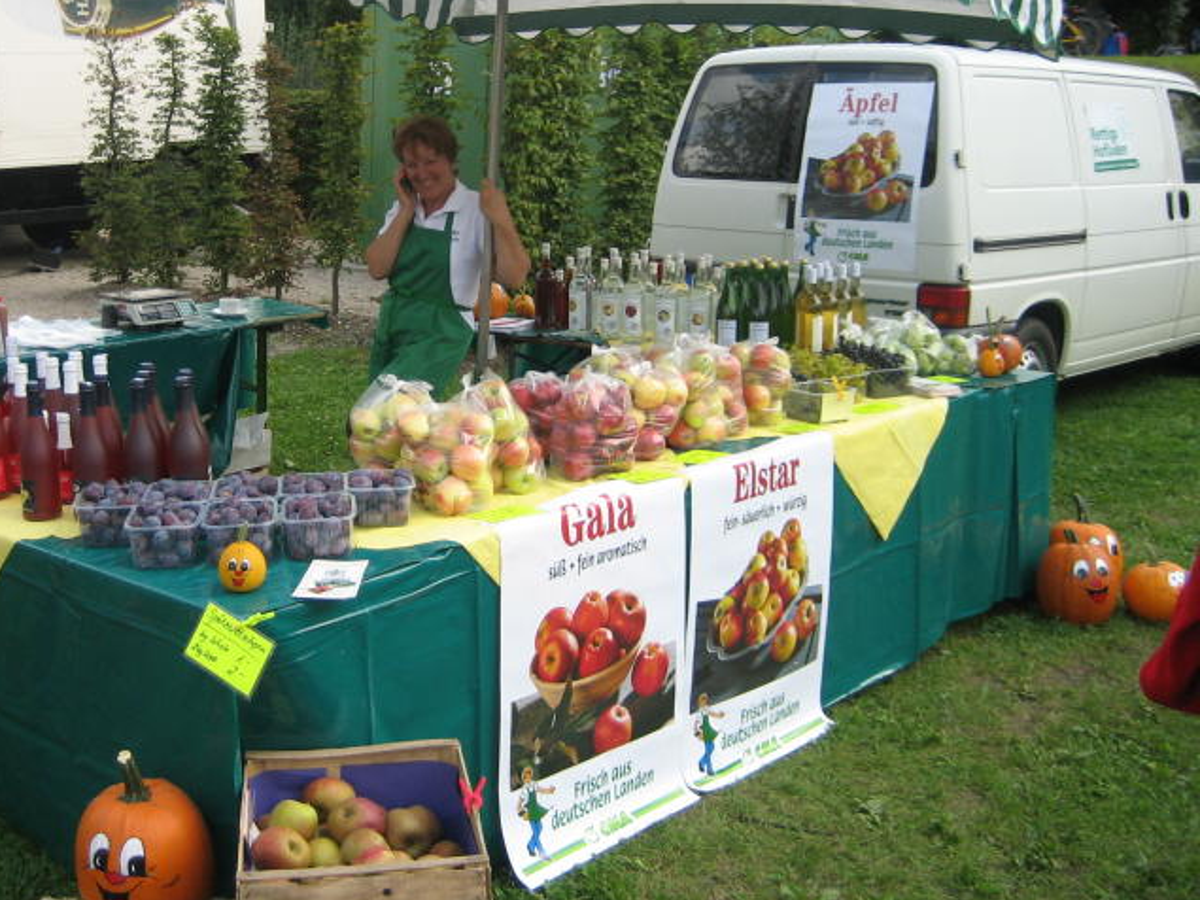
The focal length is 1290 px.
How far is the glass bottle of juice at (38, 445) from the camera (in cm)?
302.0
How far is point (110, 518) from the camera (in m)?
2.842
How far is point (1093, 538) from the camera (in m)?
4.754
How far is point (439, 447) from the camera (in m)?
3.082
